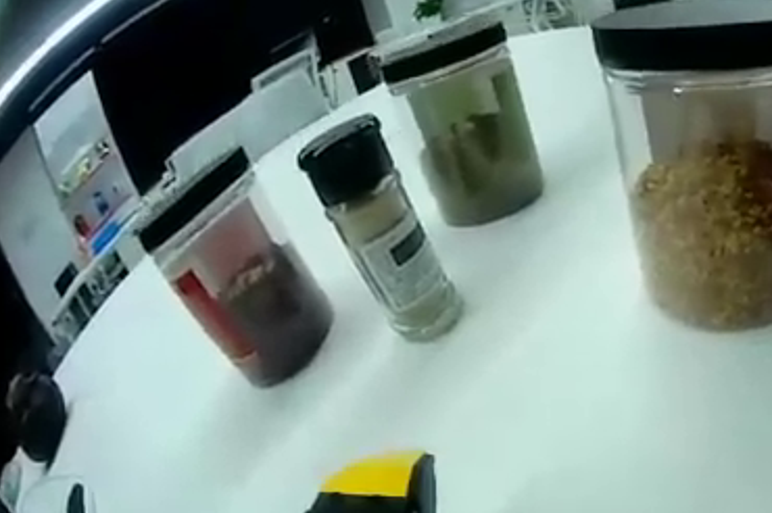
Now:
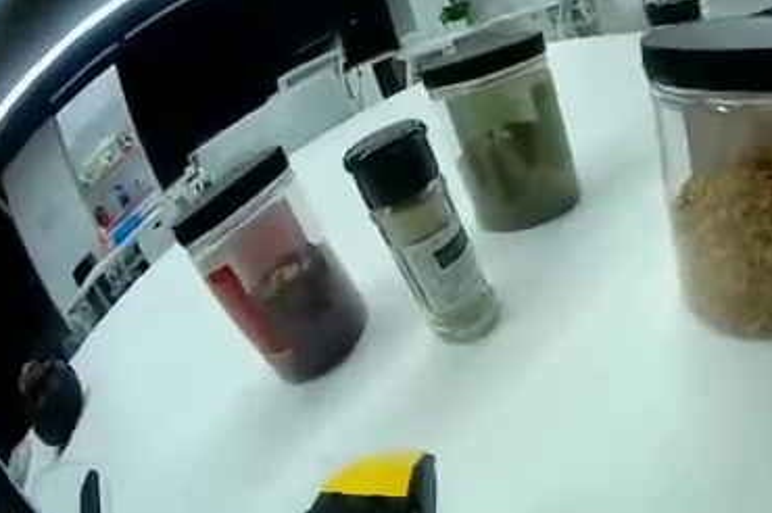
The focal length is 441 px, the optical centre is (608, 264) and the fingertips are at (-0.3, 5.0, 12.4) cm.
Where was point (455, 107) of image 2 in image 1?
[418, 102]
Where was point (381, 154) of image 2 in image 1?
[334, 150]
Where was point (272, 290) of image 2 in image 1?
[237, 293]
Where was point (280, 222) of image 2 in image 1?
[244, 223]
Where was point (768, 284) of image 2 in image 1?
[731, 274]
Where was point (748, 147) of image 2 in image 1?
[710, 132]
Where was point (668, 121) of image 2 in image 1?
[625, 106]
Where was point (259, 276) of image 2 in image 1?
[226, 279]
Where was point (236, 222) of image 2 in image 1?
[200, 225]
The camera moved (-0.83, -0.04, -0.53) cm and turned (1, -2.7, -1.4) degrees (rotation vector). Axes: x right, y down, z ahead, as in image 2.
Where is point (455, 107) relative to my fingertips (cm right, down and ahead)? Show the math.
Same point in image 1: (418, 102)
Lens distortion: too large to triangulate
Estimated depth: about 24.4 cm
Right of the camera: about -9.3 cm
Down from the camera: about -9.6 cm
Offset = (right, down, depth) - fingertips = (-9.3, -9.6, 24.4) - (-0.3, 5.0, 12.4) = (-9.0, -14.6, 12.0) cm
If I closed now, would that point be between the fingertips? no
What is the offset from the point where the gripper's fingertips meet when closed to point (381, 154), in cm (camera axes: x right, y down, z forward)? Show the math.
Same point in image 1: (334, 150)
Lens distortion: too large to triangulate
Estimated depth: about 15.6 cm
Right of the camera: about -9.1 cm
Down from the camera: about -4.4 cm
Offset = (right, down, depth) - fingertips = (-9.1, -4.4, 15.6) - (-0.3, 5.0, 12.4) = (-8.8, -9.4, 3.2) cm
If I closed now, would that point be between the fingertips? no
